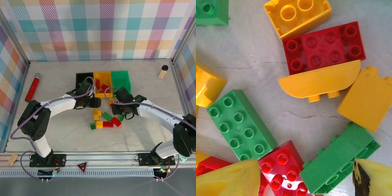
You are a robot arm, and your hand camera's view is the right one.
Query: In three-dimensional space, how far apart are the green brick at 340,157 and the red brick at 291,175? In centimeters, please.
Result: Approximately 4.7 cm.
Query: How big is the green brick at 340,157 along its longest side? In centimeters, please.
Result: Approximately 6.3 cm.
